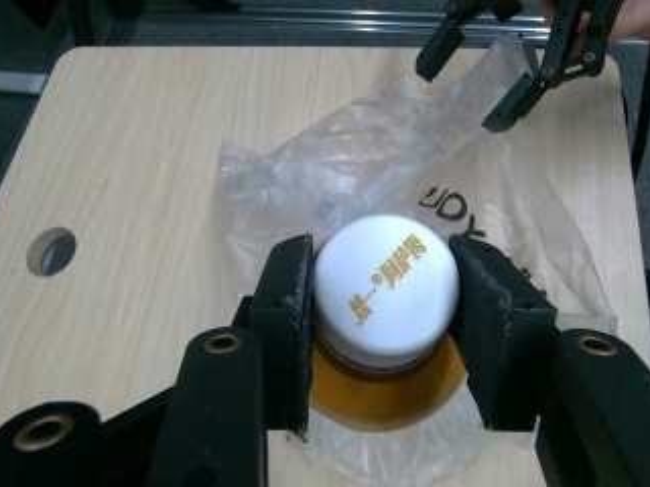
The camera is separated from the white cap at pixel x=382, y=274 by 4 inches.
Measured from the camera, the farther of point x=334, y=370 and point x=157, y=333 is point x=157, y=333.
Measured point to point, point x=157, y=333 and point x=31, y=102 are 56 inches apart.
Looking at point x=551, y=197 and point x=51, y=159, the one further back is point x=51, y=159.
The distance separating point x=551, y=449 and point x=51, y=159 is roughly 21 inches.
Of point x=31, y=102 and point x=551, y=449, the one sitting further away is point x=31, y=102.
